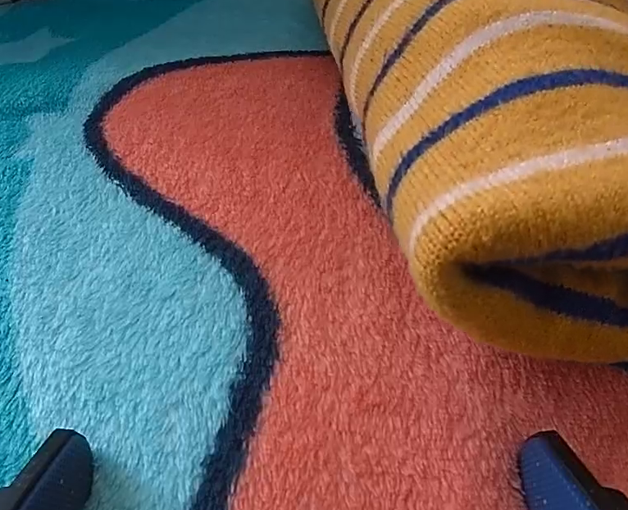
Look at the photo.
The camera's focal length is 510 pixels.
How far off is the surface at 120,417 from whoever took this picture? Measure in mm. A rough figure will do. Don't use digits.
One hundred ten millimetres

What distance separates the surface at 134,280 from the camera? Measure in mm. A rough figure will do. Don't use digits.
One hundred thirty-eight millimetres

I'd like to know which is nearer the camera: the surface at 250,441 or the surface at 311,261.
The surface at 250,441

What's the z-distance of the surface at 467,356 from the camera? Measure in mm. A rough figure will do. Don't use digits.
One hundred twenty-four millimetres

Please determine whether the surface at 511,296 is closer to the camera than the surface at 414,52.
Yes

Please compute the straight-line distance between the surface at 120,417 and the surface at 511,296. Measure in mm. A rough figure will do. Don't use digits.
Ninety-two millimetres

